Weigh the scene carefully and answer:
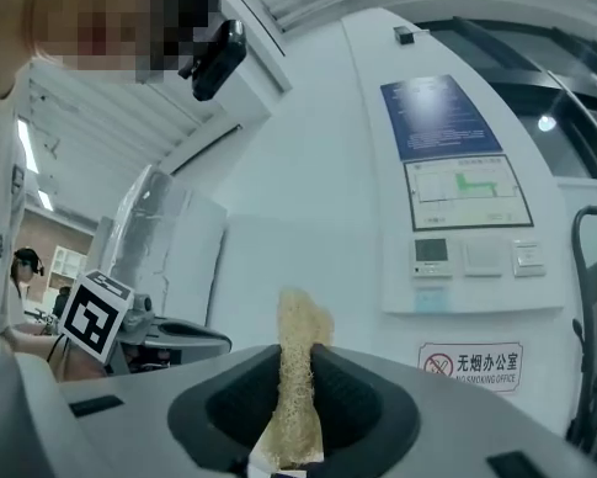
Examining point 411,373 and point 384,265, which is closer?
point 411,373

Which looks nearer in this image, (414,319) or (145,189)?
(414,319)

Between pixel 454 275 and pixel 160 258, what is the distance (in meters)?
0.772

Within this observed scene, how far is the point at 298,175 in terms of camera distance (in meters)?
0.687

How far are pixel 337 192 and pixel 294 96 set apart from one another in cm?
82.4

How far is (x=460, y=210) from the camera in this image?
1.108 feet

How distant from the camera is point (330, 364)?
7.7 centimetres

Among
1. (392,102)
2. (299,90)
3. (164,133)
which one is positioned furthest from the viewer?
(164,133)

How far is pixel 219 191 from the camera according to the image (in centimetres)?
95.1

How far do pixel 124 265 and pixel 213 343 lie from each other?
45.0 cm

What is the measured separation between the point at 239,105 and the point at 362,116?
73.3 cm

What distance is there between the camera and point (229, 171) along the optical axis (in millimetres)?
977

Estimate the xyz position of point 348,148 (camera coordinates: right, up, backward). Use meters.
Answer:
(0.177, 0.321, -0.617)

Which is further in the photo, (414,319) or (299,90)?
(299,90)

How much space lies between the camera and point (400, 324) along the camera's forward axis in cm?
35.9

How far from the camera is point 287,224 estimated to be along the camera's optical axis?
62.1cm

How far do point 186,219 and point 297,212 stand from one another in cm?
39.0

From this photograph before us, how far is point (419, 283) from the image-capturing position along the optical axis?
1.096 ft

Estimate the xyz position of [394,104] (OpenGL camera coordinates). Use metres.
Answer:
(0.339, 0.486, -0.549)

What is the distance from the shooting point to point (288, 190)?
0.682 metres

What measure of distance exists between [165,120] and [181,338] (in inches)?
73.27

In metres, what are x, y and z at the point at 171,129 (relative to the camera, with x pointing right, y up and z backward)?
(-1.121, 0.996, -1.361)

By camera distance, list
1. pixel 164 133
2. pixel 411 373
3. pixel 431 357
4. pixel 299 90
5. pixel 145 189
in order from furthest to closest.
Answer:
1. pixel 164 133
2. pixel 299 90
3. pixel 145 189
4. pixel 431 357
5. pixel 411 373
